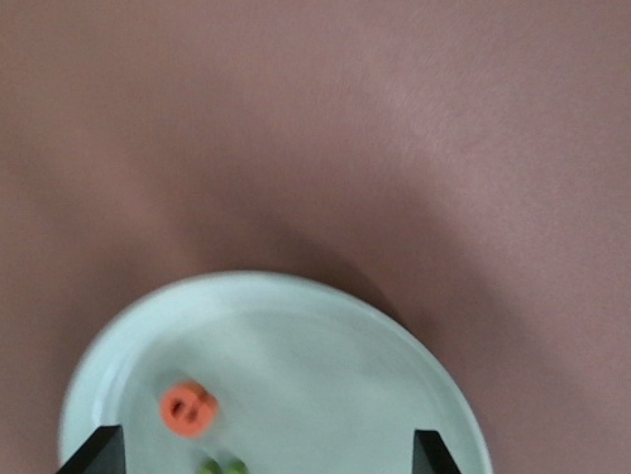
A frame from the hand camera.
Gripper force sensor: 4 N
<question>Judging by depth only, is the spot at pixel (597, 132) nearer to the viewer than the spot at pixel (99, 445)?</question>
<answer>No.</answer>
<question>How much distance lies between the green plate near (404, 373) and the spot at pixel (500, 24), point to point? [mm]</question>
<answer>~149 mm.</answer>
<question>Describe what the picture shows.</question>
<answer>A gripper's two dark fingertips reach over a pale green-tinted plate holding a small orange piece and some green bits, on a brownish-pink surface.</answer>
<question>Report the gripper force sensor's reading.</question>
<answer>4 N</answer>
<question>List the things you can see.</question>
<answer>A pale plate, a small orange piece, some small green pieces and two dark gripper fingers.</answer>
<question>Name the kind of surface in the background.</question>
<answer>A plain brownish-pink surface.</answer>
